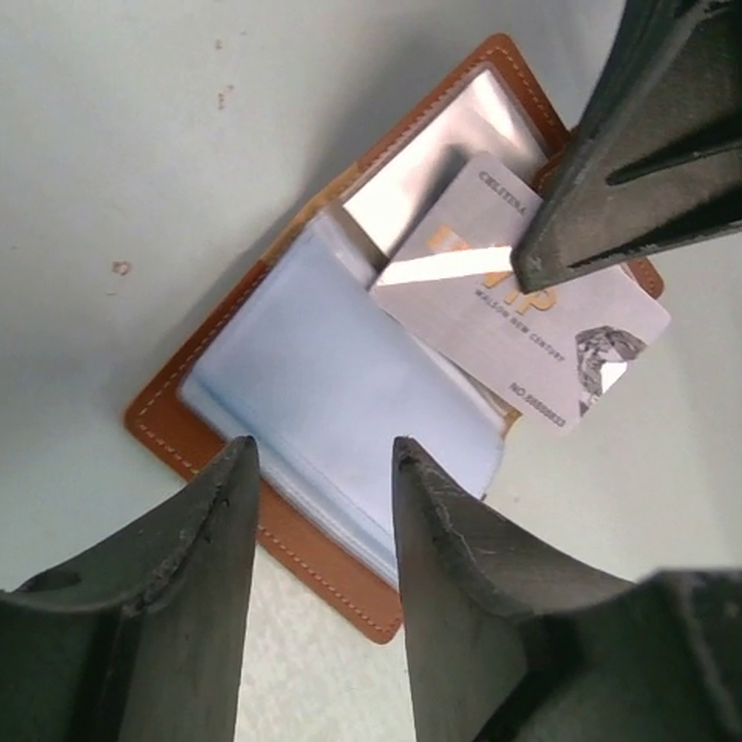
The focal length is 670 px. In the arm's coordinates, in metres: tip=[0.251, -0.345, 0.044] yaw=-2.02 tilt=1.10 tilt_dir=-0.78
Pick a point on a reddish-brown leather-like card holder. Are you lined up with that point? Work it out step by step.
Reddish-brown leather-like card holder: pixel (198, 432)
Where the gripper would land, going straight down: (252, 452)
Error right in the picture ≈ -0.016 m
Error up in the picture ≈ 0.006 m
Picture right, in the arm's axes = (cos(yaw), sin(yaw)) = (cos(-2.02), sin(-2.02)) = (-0.434, -0.901)
Picture up, in the arm's axes = (-sin(yaw), cos(yaw)) = (0.901, -0.434)
Move = error right × picture right + error up × picture up = -0.016 × (-0.434, -0.901) + 0.006 × (0.901, -0.434) = (0.012, 0.012) m
Target = tip + move = (0.251, -0.345) + (0.012, 0.012) = (0.263, -0.333) m
Distance to move = √(0.012² + 0.012²) = 0.017 m
Lined up (within 0.02 m)? 0.017 < 0.02, so yes
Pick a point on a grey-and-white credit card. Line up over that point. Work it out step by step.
Grey-and-white credit card: pixel (561, 333)
Where the gripper would land, going straight down: (252, 452)
Error right in the picture ≈ 0.090 m
Error up in the picture ≈ 0.037 m
Picture right, in the arm's axes = (cos(yaw), sin(yaw)) = (cos(-2.02), sin(-2.02)) = (-0.434, -0.901)
Picture up, in the arm's axes = (-sin(yaw), cos(yaw)) = (0.901, -0.434)
Move = error right × picture right + error up × picture up = 0.090 × (-0.434, -0.901) + 0.037 × (0.901, -0.434) = (-0.006, -0.097) m
Target = tip + move = (0.251, -0.345) + (-0.006, -0.097) = (0.245, -0.442) m
Distance to move = √((-0.006)² + (-0.097)²) = 0.097 m
Lined up before the move (within 0.02 m)? 0.097 ≥ 0.02, so no
